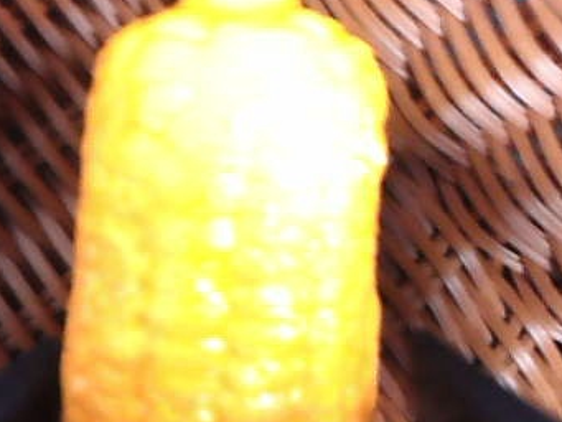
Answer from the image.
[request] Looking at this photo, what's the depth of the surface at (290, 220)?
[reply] 0.090 m
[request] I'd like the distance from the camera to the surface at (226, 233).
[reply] 0.088 m
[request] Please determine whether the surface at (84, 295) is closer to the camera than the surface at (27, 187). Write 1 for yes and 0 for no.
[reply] 1
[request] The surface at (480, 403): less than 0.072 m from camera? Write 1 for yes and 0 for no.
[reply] 0
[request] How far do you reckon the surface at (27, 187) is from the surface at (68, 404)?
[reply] 0.058 m
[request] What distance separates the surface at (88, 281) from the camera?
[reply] 0.092 m
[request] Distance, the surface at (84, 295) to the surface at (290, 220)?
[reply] 0.028 m
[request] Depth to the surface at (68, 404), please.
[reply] 0.095 m
